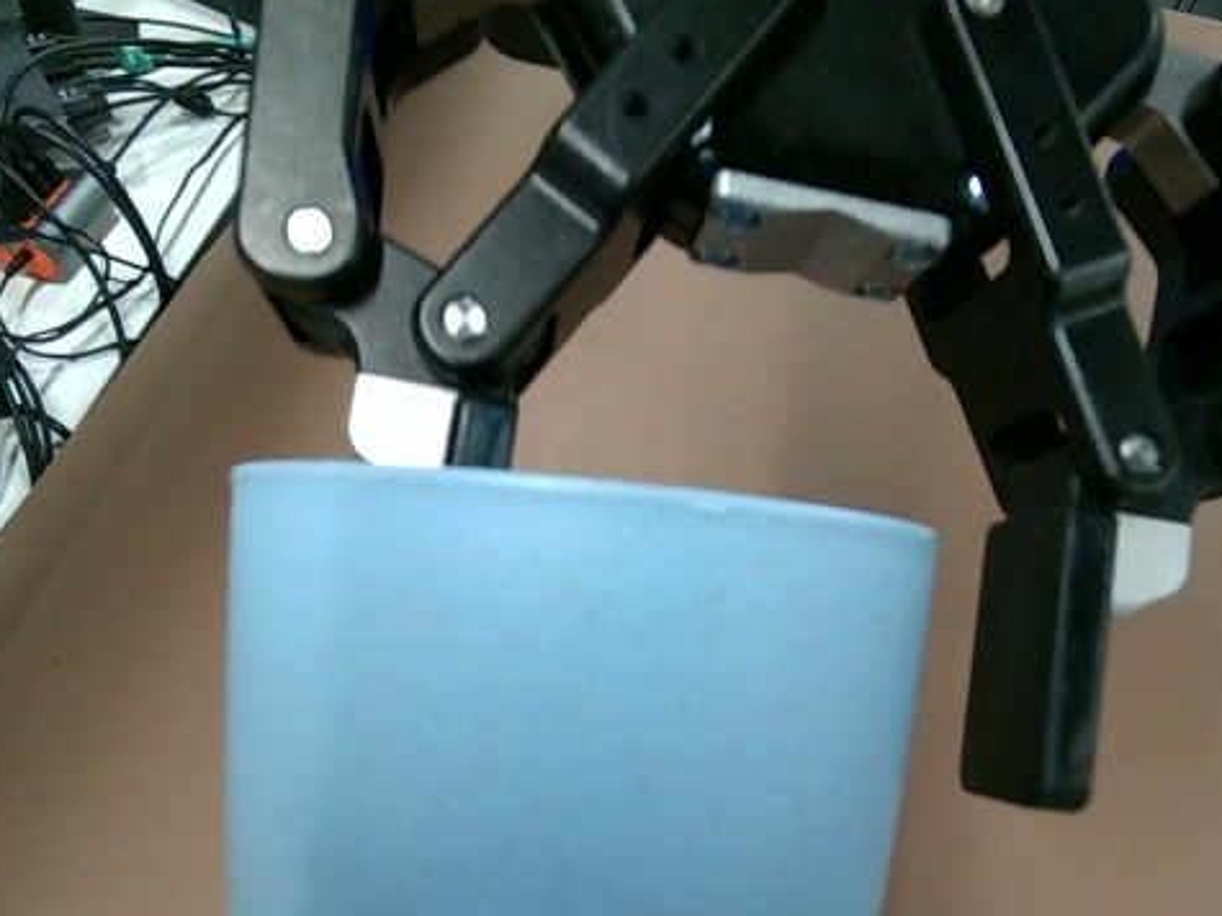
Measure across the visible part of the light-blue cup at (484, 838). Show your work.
Real span: about 6.2 cm
Edge pixels: (229, 833), (892, 847)
Span in the image = sqrt((892 - 229)^2 + (847 - 833)^2) = 663 px
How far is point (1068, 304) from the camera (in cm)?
12.7
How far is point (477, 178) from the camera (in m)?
0.801
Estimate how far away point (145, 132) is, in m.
0.814
